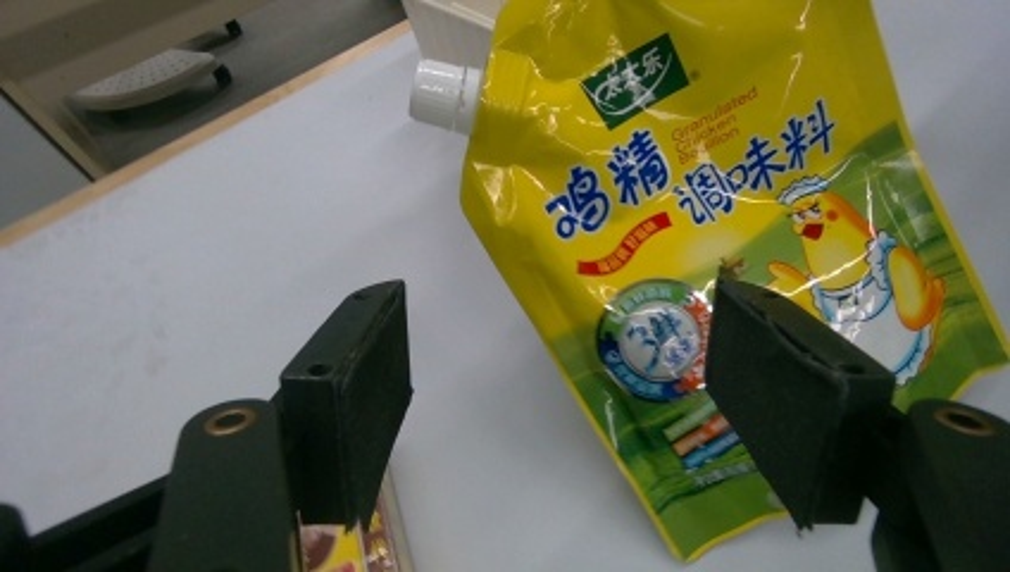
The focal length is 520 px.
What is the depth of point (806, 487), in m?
0.074
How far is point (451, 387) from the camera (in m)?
0.242
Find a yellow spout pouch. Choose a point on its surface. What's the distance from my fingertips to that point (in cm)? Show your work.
Where the fingertips would meet: at (549, 320), depth ≈ 11.4 cm
Yellow spout pouch: at (691, 151), depth ≈ 17.8 cm
Ahead = object depth - fingertip depth = 17.8 - 11.4 = 6.4 cm
Right of the fingertips ≈ 5.5 cm
Down from the fingertips ≈ -5.4 cm
Total distance = √(ahead² + right² + down²) = √(6.4² + 5.5² + (-5.4)²) = 10.0 cm
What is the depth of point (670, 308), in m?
0.174
